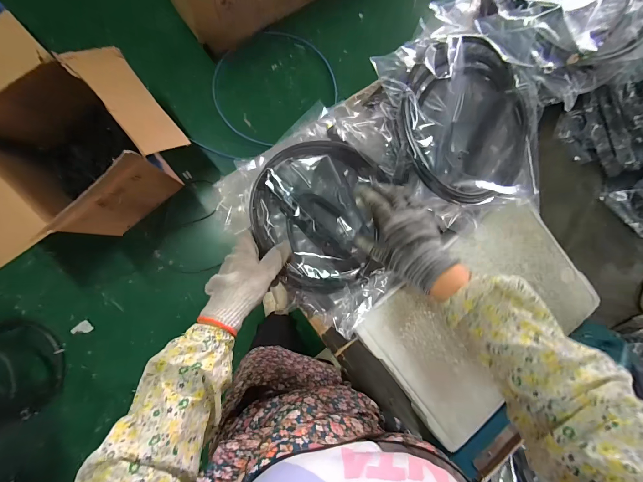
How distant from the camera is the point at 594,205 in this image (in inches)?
24.30

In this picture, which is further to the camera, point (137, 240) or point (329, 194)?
point (137, 240)

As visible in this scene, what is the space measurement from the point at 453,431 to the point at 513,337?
0.287 m

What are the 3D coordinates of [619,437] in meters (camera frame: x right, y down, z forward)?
(0.241, 0.160, 0.236)

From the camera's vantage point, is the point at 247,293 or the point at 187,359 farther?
the point at 247,293

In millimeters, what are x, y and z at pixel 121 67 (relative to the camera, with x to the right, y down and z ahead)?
(-654, -569, 955)

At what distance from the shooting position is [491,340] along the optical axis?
11.92 inches

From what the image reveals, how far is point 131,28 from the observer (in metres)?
1.345

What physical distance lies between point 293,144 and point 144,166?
2.197 feet

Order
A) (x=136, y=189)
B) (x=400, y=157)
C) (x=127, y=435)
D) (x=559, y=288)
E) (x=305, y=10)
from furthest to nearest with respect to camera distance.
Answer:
(x=305, y=10)
(x=136, y=189)
(x=559, y=288)
(x=400, y=157)
(x=127, y=435)

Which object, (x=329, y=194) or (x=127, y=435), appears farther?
(x=329, y=194)

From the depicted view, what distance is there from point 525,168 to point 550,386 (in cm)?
32.3

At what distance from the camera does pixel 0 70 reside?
0.887 metres

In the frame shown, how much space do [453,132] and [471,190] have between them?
106 mm

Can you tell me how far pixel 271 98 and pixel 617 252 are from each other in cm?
127.7

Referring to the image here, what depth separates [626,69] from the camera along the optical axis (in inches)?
20.26

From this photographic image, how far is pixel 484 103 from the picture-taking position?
1.513 ft

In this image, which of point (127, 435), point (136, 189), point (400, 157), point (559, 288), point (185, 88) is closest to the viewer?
point (127, 435)

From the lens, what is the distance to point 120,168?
798 millimetres

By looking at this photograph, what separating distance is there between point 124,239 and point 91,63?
23.96 inches

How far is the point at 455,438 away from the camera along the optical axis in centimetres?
48.2

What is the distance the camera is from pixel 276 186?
43.1 centimetres

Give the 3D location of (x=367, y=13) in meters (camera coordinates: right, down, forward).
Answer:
(0.219, -1.078, 1.378)
